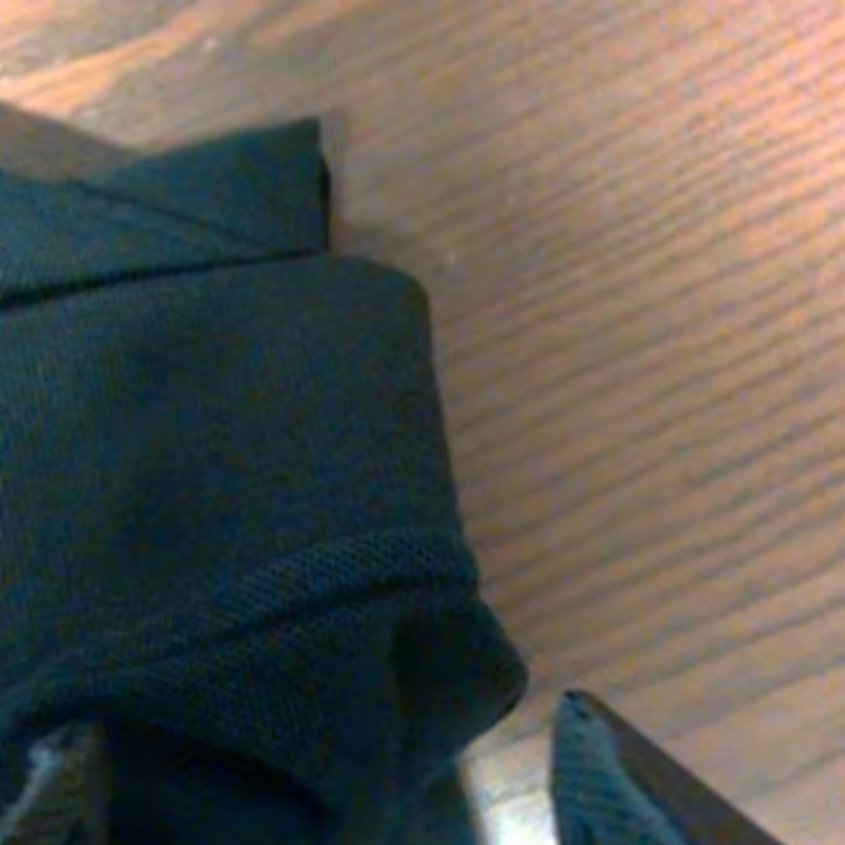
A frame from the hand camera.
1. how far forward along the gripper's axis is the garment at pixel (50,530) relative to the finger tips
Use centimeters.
3.4
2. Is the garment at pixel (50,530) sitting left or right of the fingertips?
left
